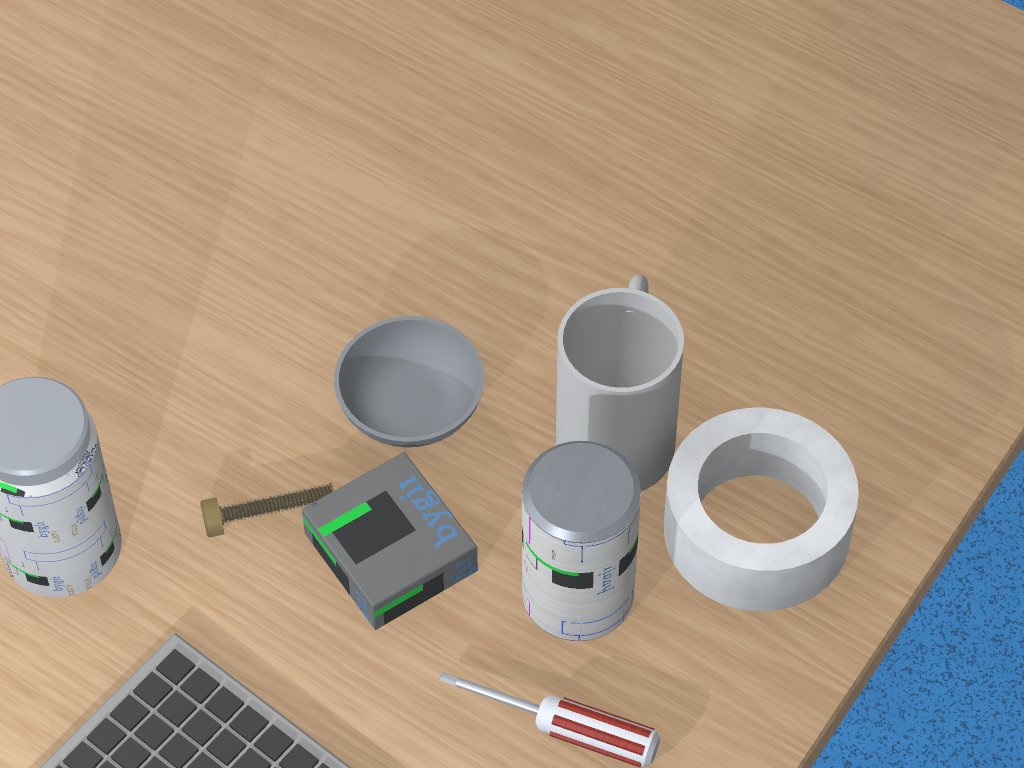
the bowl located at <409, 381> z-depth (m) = 1.74
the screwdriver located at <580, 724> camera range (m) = 1.59
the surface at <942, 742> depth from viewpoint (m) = 2.55
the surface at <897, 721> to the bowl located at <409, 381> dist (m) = 0.98
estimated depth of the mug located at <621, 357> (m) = 1.70
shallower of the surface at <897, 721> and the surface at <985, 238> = surface at <985, 238>
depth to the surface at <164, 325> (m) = 1.77
